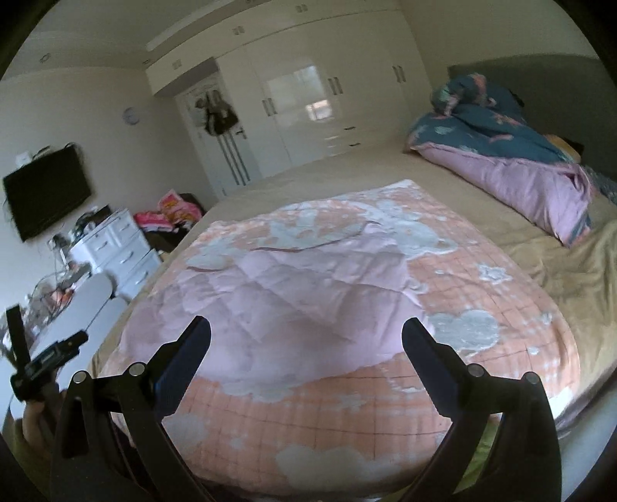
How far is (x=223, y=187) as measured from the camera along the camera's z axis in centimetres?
348.3

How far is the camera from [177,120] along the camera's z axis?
268.6cm

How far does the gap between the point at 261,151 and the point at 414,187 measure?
7.627 ft

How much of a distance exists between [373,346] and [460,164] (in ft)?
2.671

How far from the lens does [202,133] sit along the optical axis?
297.8 cm

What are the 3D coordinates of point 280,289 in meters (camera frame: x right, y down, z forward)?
(-0.043, 0.057, 0.374)

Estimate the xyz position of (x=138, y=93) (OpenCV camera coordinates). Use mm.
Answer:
(-2097, -1992, 1845)

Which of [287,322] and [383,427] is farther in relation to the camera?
[287,322]

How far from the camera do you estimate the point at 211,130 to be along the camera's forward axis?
289.3 centimetres

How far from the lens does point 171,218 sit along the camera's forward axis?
2115mm

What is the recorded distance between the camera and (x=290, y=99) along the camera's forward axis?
2.293m

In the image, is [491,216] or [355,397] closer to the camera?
[355,397]

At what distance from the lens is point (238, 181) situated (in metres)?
3.394

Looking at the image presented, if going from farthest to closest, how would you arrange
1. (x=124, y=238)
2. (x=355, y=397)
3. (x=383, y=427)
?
(x=124, y=238)
(x=355, y=397)
(x=383, y=427)

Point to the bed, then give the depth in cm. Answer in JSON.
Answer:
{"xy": [444, 173], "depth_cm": 82.7}

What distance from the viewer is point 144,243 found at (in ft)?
5.087

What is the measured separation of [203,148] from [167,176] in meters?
0.976

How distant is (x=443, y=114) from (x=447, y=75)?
1434 mm
